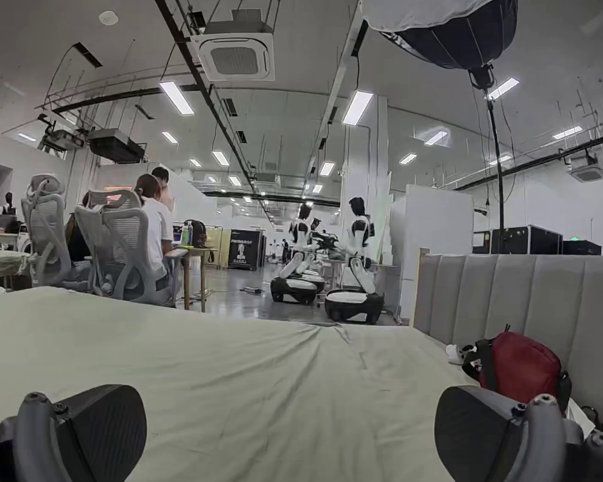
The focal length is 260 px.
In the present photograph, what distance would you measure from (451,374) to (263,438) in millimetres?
553

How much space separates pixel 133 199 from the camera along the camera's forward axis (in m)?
1.121

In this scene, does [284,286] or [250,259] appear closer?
[284,286]

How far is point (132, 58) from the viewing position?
4293 millimetres

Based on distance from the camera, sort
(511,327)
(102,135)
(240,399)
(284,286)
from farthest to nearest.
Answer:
(102,135) → (284,286) → (511,327) → (240,399)

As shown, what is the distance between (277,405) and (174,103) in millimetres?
5201

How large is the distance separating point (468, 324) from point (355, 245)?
7.518 feet

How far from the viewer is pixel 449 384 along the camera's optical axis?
525 millimetres

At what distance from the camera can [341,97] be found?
6.158 meters

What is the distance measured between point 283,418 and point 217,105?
6182mm

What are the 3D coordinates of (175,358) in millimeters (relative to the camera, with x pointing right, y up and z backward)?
(-320, -297, -565)

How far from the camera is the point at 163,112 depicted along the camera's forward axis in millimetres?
6413

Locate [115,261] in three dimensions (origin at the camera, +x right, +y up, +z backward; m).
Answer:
(-1.021, -0.097, -1.185)

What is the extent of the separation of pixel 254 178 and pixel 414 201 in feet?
21.425

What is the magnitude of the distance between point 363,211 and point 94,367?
3107 mm

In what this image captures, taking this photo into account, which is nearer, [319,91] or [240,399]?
[240,399]

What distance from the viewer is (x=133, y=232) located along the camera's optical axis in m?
1.141

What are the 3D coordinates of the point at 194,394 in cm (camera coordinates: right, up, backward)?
(-21.2, -30.1, -42.4)

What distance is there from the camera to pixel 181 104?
4.133 meters

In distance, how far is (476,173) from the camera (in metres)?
6.887

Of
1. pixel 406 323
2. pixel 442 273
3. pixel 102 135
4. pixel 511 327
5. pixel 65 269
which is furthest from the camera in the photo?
pixel 102 135

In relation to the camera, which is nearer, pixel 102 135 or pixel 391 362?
pixel 391 362

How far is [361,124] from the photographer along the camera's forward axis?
6.172 meters
